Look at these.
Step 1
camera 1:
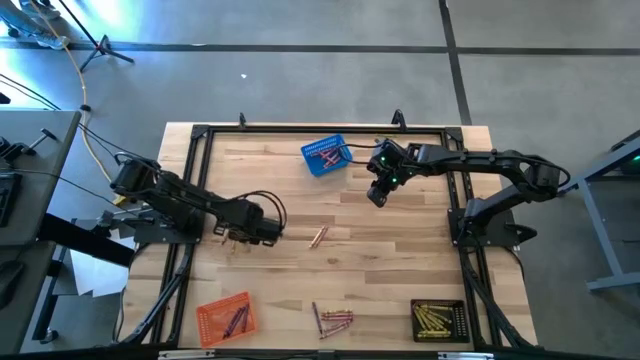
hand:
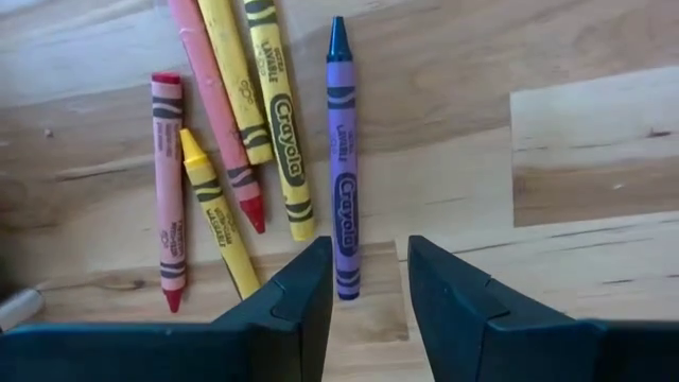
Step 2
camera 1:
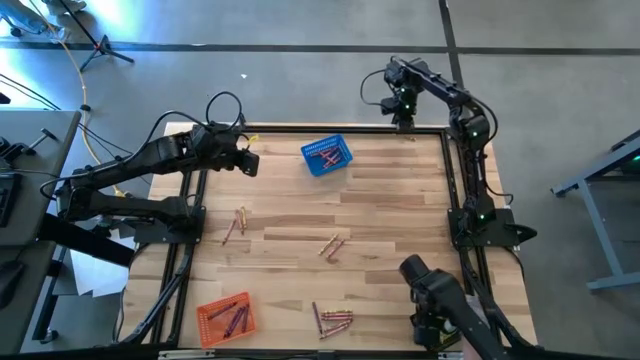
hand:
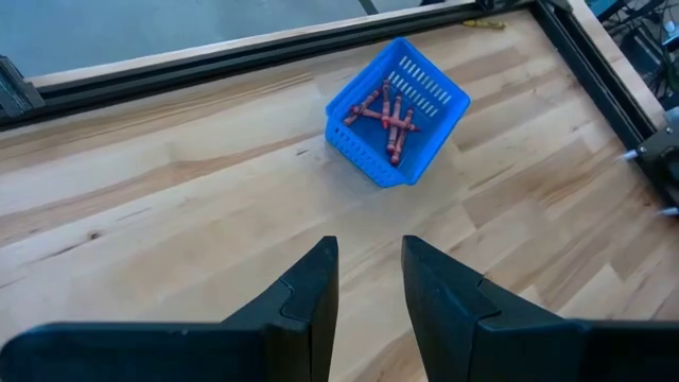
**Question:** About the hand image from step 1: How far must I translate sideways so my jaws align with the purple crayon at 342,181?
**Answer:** 1.0 cm to the left

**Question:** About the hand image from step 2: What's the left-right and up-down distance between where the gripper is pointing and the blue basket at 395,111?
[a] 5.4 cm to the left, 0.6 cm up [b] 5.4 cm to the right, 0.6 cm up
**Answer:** b

